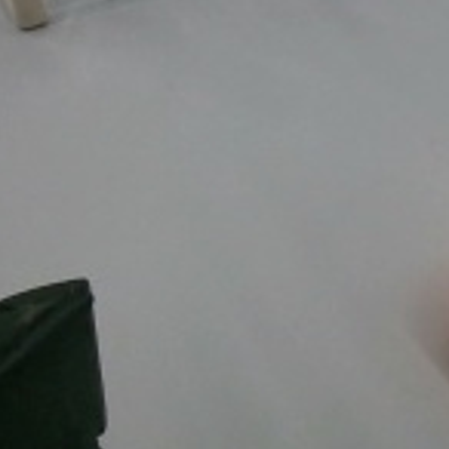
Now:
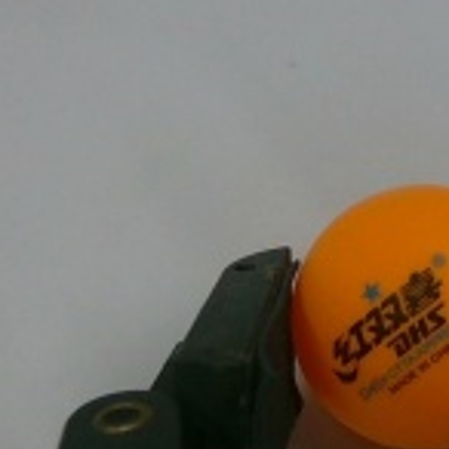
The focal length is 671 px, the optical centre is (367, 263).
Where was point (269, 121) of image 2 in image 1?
[417, 182]
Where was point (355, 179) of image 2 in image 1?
out of view
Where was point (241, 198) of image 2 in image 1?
[402, 228]
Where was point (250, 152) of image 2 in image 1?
[406, 200]
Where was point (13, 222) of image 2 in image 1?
[259, 236]
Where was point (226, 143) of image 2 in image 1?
[390, 194]
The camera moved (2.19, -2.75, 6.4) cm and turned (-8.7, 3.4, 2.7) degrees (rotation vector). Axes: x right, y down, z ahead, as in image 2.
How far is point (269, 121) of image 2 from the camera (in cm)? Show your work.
In image 1: (417, 182)
Lens distortion: small
Corrected for the turn = (417, 182) rotated by (8.7, -3.4, -2.7) degrees = (372, 75)
Disparity in x = 372 - 269 = 103 px
Pixels from centre = 372 - 367 = 5 px
Depth = (focal length × move right - pixels from centre × move ahead) / disparity = (671 × 2.19 - 5 × 6.4) / 103 = (1469.49 - 32) / 103 = 1437.49 / 103 = 14.0 cm
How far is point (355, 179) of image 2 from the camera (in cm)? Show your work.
In image 1: out of view, so can't triangulate
Depth by eye ≈ 13.5 cm
